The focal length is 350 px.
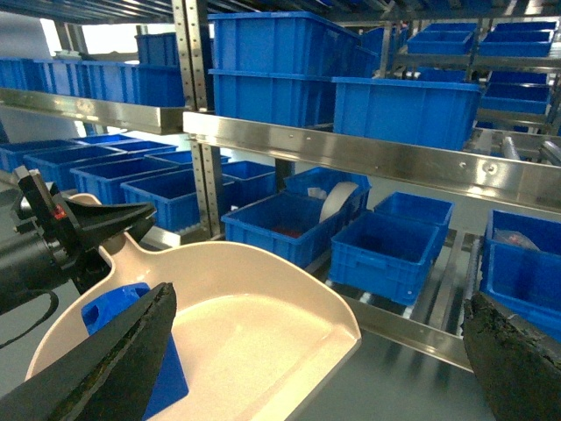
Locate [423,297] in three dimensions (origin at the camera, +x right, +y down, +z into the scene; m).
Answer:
(0.489, 0.282, 1.244)

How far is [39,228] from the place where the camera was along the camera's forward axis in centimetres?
30.1

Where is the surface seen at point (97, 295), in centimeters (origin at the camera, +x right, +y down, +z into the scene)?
(-15.1, 6.1, 28.0)

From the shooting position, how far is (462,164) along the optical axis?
816 millimetres

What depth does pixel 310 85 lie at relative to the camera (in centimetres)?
102.1

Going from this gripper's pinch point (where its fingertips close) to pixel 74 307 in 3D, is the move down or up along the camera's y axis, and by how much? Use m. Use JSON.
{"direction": "down", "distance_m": 0.043}

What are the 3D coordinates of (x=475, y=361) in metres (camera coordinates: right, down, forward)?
(0.057, 0.043, 0.105)

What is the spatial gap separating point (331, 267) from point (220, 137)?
58.8 centimetres

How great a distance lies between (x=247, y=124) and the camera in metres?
1.063

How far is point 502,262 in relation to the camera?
1283mm

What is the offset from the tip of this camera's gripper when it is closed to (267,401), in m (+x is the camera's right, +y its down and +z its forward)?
(-0.022, 0.110, 0.152)

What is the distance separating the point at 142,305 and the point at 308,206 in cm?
157.0

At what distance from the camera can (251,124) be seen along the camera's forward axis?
1.058 meters

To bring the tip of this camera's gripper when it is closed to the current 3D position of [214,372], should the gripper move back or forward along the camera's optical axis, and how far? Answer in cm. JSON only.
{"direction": "forward", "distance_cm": 17.6}

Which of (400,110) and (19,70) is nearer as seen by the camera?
(400,110)

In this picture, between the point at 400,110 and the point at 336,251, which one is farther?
the point at 336,251

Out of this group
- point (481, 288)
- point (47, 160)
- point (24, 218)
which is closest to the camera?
point (24, 218)

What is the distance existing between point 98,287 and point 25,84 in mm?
1932

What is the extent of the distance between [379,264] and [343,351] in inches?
34.89

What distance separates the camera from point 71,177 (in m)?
1.969

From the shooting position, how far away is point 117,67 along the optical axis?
1.291 metres

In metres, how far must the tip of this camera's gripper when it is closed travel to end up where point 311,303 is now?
0.222

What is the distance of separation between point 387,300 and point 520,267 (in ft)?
1.707

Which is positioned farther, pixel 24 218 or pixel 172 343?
pixel 24 218

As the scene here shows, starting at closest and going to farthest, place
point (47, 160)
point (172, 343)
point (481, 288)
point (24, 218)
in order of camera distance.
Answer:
point (172, 343), point (24, 218), point (481, 288), point (47, 160)

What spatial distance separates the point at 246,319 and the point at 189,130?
1007 mm

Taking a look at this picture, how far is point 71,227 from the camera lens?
0.965 feet
